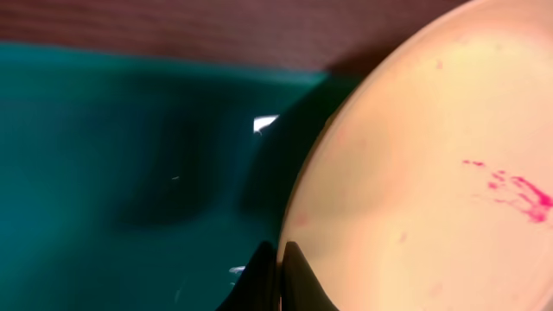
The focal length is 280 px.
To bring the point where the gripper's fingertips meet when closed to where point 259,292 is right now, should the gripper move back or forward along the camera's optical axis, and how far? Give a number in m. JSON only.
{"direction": "back", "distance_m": 0.034}

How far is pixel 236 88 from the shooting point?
113 millimetres

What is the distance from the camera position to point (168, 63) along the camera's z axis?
108mm

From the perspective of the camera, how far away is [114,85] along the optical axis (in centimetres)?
10.2

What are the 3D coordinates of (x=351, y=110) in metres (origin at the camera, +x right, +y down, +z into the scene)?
(0.026, -0.016, 0.099)

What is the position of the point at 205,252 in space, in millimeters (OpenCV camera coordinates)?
(-30, 40, 117)

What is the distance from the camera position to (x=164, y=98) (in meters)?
0.107

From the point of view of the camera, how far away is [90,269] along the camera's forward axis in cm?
10.8

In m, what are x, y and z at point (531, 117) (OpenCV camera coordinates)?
(0.112, -0.017, 0.122)

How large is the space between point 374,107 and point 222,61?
6.2 cm

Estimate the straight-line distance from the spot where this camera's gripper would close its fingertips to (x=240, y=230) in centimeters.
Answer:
2.8

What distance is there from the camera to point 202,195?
0.115 meters

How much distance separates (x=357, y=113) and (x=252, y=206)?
5.7 centimetres

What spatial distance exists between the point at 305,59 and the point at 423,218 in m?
0.085

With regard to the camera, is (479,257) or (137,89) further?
(479,257)

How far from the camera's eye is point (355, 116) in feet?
0.330

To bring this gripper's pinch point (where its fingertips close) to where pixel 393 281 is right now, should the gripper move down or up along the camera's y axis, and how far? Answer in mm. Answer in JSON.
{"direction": "down", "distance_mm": 20}

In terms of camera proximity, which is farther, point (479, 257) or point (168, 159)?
point (479, 257)

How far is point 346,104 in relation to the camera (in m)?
0.099

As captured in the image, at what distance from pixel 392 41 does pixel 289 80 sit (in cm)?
5.2

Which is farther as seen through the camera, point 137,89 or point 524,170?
point 524,170

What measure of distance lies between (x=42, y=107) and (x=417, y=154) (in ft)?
0.463

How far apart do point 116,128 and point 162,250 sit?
51 millimetres

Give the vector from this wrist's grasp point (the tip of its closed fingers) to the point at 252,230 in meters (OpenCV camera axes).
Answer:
(-0.010, -0.002, 0.025)

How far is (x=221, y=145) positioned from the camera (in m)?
0.114
